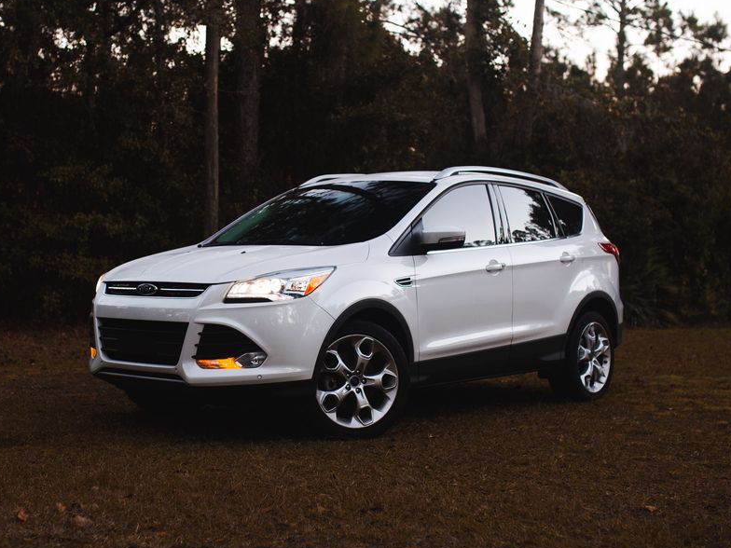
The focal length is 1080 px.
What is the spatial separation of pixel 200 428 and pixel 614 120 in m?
17.9

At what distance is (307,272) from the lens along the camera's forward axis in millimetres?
7093

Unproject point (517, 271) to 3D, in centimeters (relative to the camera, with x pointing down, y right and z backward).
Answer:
(-2, 120, -868)

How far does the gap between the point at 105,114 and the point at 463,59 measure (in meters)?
13.8

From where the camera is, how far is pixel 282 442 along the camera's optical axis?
7268 millimetres

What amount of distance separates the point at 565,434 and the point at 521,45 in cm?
2168

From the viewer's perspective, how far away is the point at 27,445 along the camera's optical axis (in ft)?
23.2

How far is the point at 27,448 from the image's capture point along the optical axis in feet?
22.7

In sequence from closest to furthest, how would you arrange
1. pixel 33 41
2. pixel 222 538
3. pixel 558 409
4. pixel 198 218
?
1. pixel 222 538
2. pixel 558 409
3. pixel 33 41
4. pixel 198 218

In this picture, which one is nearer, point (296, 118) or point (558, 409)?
point (558, 409)

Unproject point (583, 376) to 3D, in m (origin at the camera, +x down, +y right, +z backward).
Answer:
(0.88, 1.86, -9.46)

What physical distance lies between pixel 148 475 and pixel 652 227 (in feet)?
52.1

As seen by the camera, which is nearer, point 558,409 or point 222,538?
point 222,538

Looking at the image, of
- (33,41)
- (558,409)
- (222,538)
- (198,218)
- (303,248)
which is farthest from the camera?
(198,218)

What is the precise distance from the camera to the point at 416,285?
7.71 m

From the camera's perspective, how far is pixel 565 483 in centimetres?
621

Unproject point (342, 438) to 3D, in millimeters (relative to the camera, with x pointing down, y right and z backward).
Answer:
(1110, -156, -7313)

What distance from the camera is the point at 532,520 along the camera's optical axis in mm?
5356

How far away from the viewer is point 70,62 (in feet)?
52.2

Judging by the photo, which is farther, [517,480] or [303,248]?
[303,248]

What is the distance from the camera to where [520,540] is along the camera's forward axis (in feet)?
16.4

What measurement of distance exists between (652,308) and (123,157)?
9.73 metres

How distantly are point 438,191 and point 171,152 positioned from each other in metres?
9.99
